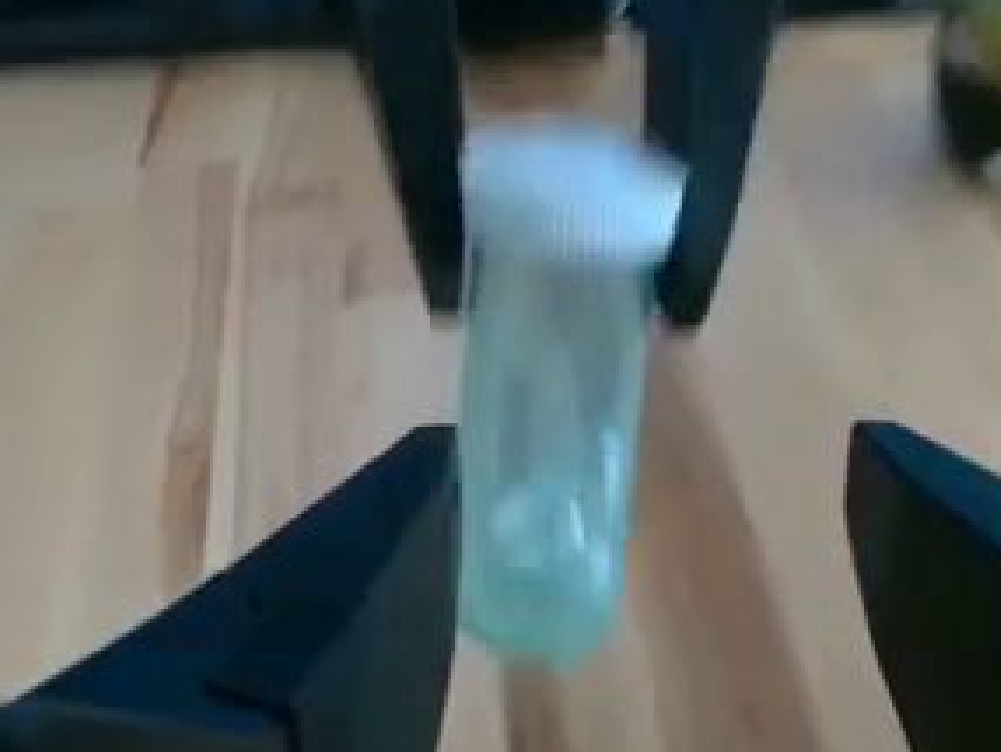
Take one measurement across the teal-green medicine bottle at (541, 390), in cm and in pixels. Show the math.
Physical span ≈ 1.8 cm
Edges: (464, 389), (642, 393)
Span in the image = √((642 − 464)² + (393 − 389)²) = 178 px
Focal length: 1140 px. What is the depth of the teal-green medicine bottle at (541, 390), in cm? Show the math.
Distance = focal length × physical span ÷ span in the image = 1140 × 1.8 ÷ 178 = 11.5 cm
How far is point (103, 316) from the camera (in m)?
0.437
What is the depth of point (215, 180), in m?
0.501
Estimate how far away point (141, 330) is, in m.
0.433
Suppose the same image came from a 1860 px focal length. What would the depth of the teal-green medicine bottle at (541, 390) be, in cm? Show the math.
Distance = focal length × physical span ÷ span in the image = 1860 × 1.8 ÷ 178 = 18.8 cm
